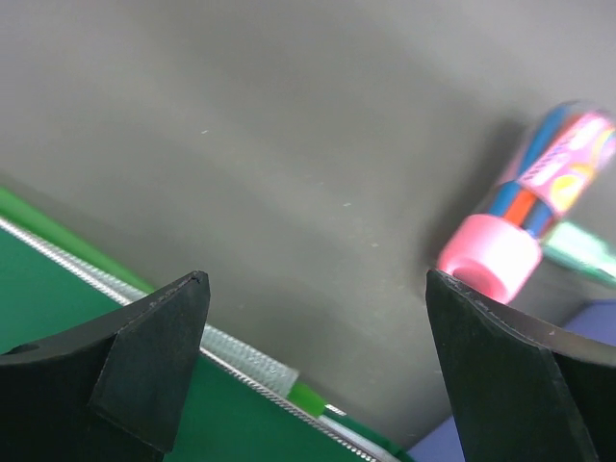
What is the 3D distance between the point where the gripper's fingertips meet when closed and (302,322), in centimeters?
5.6

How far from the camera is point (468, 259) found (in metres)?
0.191

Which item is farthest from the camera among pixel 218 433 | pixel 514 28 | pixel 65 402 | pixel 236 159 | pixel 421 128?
pixel 514 28

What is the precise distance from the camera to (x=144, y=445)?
0.096 m

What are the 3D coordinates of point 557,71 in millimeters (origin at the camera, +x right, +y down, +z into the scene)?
(171, -112, 260)

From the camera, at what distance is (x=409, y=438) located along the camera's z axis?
201 mm

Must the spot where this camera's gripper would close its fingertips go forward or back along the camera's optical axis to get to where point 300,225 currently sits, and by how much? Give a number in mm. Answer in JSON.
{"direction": "forward", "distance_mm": 55}

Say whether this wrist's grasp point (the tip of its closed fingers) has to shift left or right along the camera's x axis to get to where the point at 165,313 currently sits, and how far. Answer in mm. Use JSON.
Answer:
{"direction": "left", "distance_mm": 44}

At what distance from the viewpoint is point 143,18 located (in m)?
0.201

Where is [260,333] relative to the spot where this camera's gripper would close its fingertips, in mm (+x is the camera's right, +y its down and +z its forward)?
(-28, 33, 42)

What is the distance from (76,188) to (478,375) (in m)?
0.190

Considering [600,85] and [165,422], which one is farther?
[600,85]

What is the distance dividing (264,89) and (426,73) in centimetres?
10.4

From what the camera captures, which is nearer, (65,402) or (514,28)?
(65,402)

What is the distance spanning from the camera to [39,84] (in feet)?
0.607

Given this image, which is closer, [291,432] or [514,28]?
[291,432]

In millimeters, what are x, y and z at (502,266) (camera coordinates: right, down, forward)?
(94, 17, 185)

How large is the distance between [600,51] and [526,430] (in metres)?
0.307

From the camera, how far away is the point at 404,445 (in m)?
0.200

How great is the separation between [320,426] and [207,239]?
11.2cm

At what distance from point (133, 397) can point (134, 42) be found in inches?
7.26

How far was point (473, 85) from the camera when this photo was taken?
0.242 meters

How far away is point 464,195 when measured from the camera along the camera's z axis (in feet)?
0.750

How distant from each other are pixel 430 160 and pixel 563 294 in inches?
4.74

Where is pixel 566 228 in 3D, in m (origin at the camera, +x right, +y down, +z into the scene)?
(0.154, -0.002, 0.227)

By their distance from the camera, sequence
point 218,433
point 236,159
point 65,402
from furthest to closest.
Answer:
point 236,159
point 218,433
point 65,402

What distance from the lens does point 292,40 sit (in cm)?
21.8
